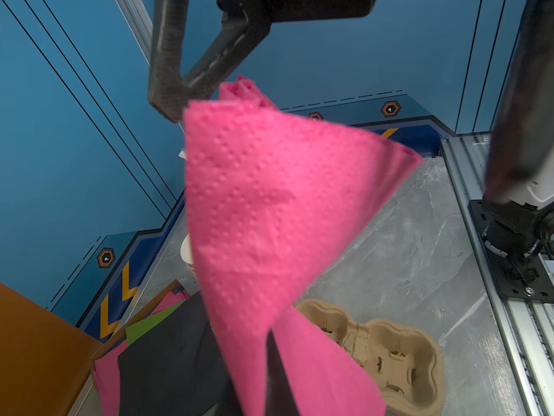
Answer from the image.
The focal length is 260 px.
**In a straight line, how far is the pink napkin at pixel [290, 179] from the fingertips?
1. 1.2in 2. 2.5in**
2. 2.5in

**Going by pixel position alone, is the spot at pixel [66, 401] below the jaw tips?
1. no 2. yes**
2. yes

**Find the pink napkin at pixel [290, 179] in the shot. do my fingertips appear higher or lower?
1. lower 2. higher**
1. lower

